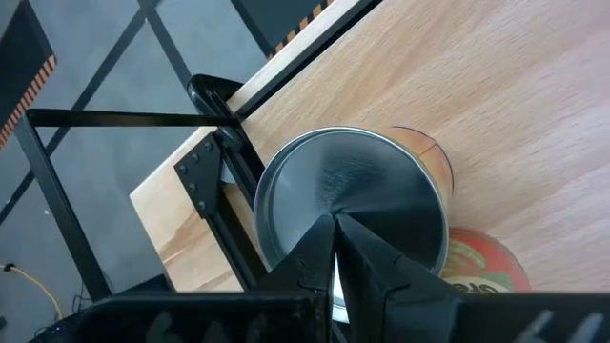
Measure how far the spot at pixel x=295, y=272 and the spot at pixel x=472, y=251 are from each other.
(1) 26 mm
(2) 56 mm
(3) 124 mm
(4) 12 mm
(3)

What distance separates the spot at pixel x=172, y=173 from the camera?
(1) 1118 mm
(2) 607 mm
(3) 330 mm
(3)

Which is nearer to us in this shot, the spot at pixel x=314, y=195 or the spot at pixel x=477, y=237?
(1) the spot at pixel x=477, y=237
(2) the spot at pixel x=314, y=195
(2)

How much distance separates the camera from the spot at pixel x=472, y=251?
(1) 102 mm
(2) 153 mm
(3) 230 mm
(2)

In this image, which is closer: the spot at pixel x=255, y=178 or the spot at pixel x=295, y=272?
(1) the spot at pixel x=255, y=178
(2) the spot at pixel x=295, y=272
(2)

